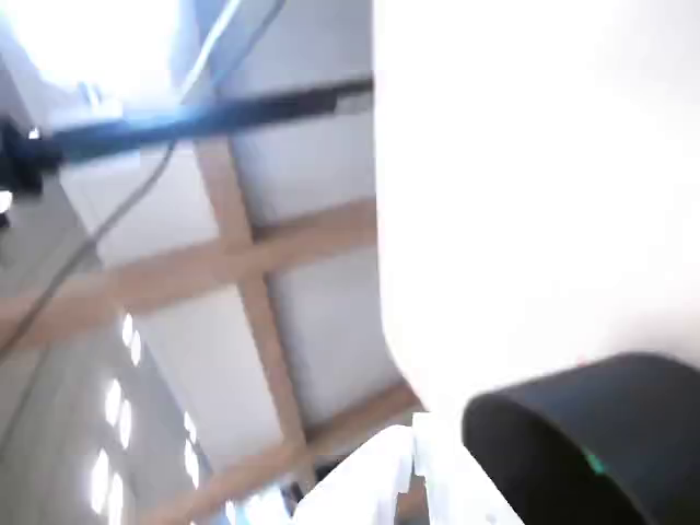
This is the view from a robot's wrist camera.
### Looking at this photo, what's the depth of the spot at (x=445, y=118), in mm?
267

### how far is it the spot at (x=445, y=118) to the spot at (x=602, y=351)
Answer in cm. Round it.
18

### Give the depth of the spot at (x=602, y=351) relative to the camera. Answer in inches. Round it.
8

